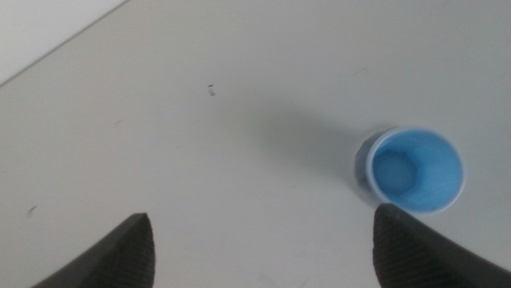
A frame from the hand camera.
**Determine how far the end effector tips are from the cup at [416, 170].**
Around 0.282 m, I'd say.

